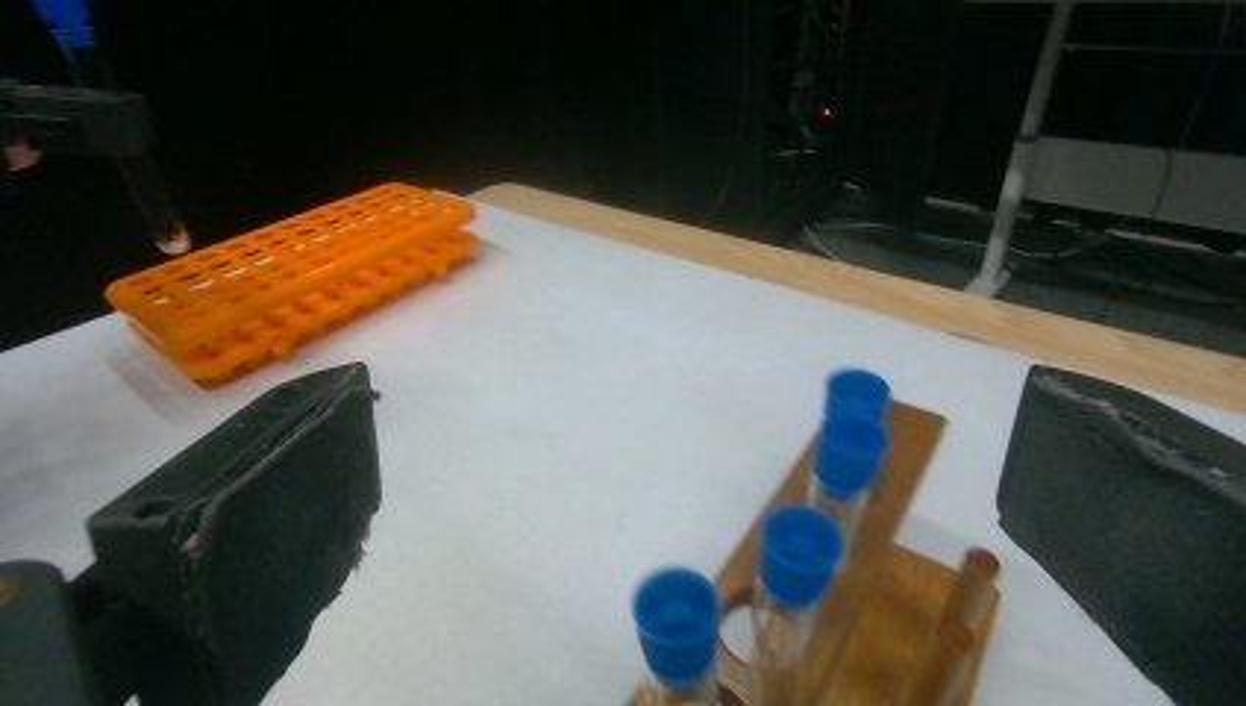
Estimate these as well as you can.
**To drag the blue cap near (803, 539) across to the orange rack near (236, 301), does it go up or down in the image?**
up

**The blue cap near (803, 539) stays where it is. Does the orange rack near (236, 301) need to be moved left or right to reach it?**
right

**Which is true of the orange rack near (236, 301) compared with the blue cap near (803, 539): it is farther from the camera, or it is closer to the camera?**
farther

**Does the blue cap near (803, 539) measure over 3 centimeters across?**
nope

